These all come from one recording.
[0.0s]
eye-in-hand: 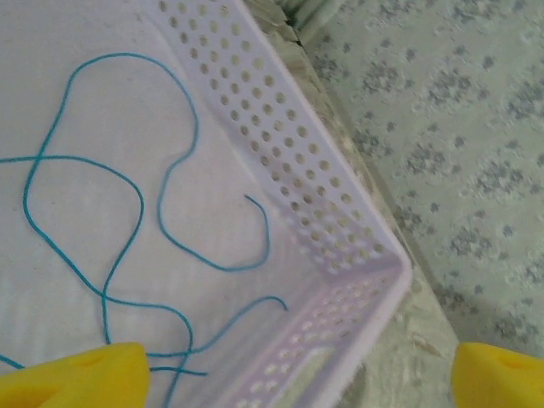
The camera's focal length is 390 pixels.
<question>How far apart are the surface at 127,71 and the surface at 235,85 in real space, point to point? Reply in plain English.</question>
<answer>distance from the surface at 127,71 to the surface at 235,85 is roughly 7.9 cm</answer>
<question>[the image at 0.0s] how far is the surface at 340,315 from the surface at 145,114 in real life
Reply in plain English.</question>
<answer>The vector from the surface at 145,114 to the surface at 340,315 has a length of 19.9 cm.</answer>
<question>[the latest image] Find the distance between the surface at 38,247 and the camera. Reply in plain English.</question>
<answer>From where the picture was taken, the surface at 38,247 is about 22.0 cm away.</answer>
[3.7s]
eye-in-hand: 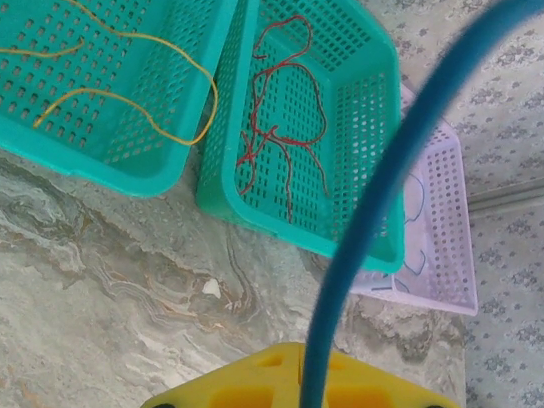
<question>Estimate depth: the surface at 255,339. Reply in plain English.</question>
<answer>In camera coordinates, the surface at 255,339 has a depth of 41.7 cm.</answer>
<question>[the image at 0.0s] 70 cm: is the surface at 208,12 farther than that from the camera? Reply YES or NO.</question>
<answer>NO</answer>
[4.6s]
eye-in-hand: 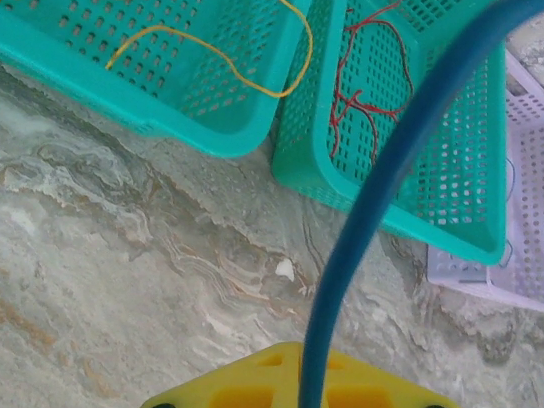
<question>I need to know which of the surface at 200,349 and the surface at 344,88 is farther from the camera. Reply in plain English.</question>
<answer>Out of the surface at 200,349 and the surface at 344,88, the one further from the camera is the surface at 344,88.</answer>
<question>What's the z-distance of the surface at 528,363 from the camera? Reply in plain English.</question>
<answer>In this image, the depth of the surface at 528,363 is roughly 58.8 cm.</answer>
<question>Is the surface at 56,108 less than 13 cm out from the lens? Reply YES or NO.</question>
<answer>NO</answer>
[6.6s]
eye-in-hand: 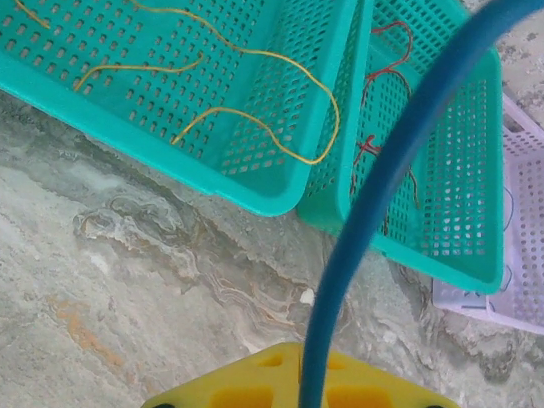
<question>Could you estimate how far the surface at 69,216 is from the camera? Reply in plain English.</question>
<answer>Along the camera's viewing axis, the surface at 69,216 is 29.0 cm out.</answer>
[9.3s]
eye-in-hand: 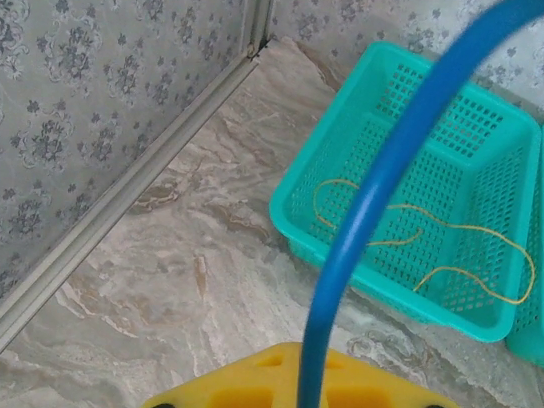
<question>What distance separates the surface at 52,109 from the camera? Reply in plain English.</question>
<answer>The surface at 52,109 sits 37.2 cm from the camera.</answer>
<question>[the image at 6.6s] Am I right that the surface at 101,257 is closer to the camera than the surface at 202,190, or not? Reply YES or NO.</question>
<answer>NO</answer>
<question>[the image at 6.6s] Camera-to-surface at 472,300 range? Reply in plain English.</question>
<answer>Looking through the camera, the surface at 472,300 is about 45.8 cm away.</answer>
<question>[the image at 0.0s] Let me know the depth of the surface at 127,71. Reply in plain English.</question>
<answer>The camera is separated from the surface at 127,71 by 29.6 cm.</answer>
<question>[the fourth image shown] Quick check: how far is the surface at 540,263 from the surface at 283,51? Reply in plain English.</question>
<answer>Between the surface at 540,263 and the surface at 283,51, the distance is 55.6 cm.</answer>
